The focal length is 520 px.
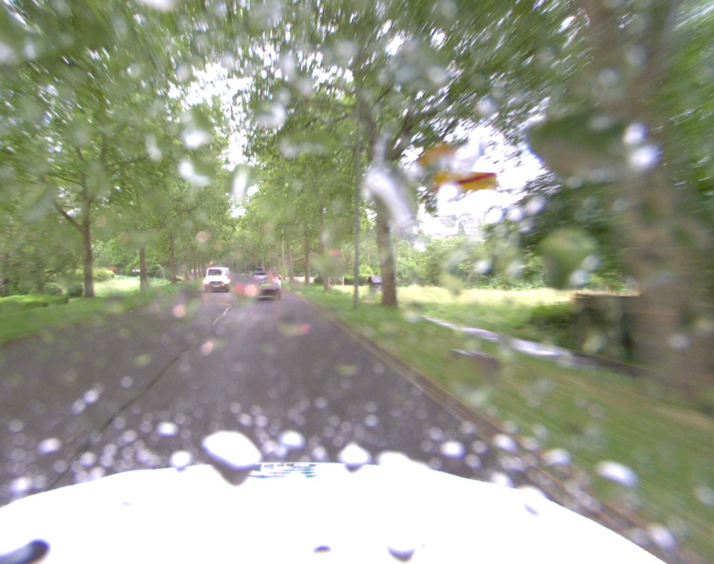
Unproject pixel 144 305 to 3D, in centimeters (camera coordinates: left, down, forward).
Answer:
(956, 104, 2211)

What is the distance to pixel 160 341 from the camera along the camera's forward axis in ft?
35.6

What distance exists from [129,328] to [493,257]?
14.9m

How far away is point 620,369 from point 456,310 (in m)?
24.1

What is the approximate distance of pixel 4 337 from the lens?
32.7ft

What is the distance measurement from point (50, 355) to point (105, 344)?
4.15 ft

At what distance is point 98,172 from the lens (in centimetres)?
2477

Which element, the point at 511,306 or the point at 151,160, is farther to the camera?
the point at 511,306

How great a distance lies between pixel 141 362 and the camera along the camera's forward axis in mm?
8413

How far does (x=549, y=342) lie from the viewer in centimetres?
2138

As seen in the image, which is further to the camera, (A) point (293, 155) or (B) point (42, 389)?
(A) point (293, 155)

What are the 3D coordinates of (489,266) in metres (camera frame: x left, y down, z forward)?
(-4.91, -0.62, 21.47)

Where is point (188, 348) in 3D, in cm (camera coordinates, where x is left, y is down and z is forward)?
(341, 130, 1006)

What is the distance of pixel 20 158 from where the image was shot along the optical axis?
65.6ft

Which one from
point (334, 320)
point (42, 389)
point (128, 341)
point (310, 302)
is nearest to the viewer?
point (42, 389)

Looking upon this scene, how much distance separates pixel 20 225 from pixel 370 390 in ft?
91.0

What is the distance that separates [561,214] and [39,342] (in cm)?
1401

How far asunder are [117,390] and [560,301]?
24.3 meters

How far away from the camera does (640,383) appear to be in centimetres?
683

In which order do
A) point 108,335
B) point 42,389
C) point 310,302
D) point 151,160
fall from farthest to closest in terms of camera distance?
point 151,160 → point 310,302 → point 108,335 → point 42,389

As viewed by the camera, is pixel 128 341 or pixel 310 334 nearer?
pixel 128 341

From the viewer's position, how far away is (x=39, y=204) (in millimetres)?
32237

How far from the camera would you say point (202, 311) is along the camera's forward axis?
19554mm
